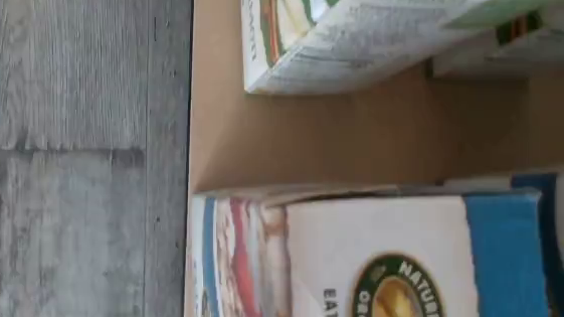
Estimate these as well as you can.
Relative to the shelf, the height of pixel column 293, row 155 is 0.0cm.
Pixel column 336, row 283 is 20.2cm above the shelf.
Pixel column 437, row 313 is 20.2cm above the shelf.
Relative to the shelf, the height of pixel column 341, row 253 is 20.2cm.
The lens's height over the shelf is 33.4cm.
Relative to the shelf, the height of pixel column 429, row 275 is 20.2cm.
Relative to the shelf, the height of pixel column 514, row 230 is 20.0cm.
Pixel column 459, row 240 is 20.1cm above the shelf.
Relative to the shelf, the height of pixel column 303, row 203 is 20.1cm.
